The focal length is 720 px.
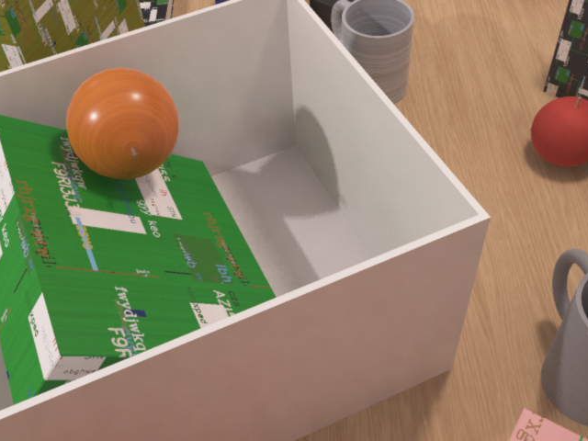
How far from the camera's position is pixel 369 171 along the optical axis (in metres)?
0.518

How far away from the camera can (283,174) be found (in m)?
0.646

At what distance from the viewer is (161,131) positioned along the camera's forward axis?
470 millimetres

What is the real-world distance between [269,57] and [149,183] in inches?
5.78

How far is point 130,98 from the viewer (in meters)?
0.456

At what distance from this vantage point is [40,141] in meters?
0.487

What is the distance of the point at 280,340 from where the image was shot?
1.268 feet

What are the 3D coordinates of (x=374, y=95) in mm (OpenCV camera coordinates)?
(51, -80, 462)

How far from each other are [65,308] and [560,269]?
1.084ft

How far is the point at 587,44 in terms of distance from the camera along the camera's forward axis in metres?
0.641

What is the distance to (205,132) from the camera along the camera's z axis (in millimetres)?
608

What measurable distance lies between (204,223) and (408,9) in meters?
0.293

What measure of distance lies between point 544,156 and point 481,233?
0.853 ft

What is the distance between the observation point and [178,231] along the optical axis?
0.500 metres

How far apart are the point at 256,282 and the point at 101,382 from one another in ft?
0.599

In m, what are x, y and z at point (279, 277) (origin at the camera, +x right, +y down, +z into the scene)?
(-0.011, 0.045, 0.575)

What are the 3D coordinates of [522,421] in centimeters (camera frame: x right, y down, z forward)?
(9.8, 8.6, 31.2)
